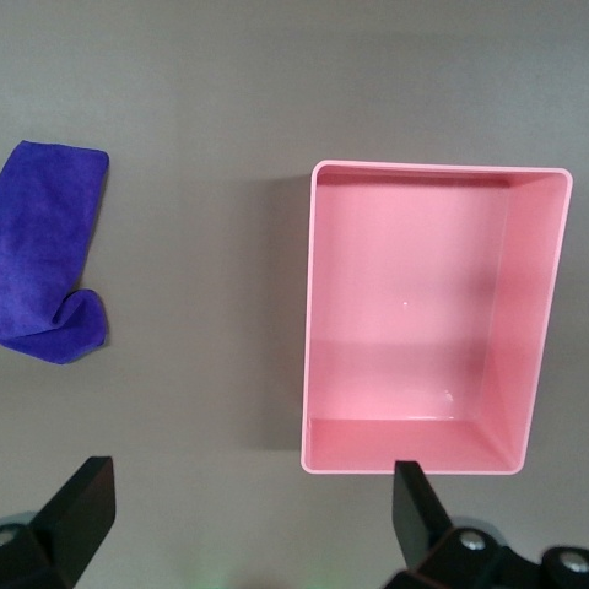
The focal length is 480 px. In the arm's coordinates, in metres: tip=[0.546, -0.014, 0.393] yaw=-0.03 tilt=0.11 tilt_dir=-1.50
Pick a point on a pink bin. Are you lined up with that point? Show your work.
Pink bin: at (432, 258)
Spot straight below the gripper: (273, 272)
Offset right in the picture ≈ 0.184 m
Offset up in the picture ≈ 0.014 m
Picture right, in the arm's axes = (cos(yaw), sin(yaw)) = (cos(-0.03), sin(-0.03)) = (1.000, -0.030)
Picture up, in the arm's axes = (-sin(yaw), cos(yaw)) = (0.030, 1.000)
Move = offset right × picture right + offset up × picture up = 0.184 × (1.000, -0.030) + 0.014 × (0.030, 1.000) = (0.184, 0.008) m
Target = tip + move = (0.546, -0.014) + (0.184, 0.008) = (0.730, -0.006) m
Distance to move = √(0.184² + 0.008²) = 0.184 m
Lined up (within 0.02 m)? 0.184 ≥ 0.02, so no
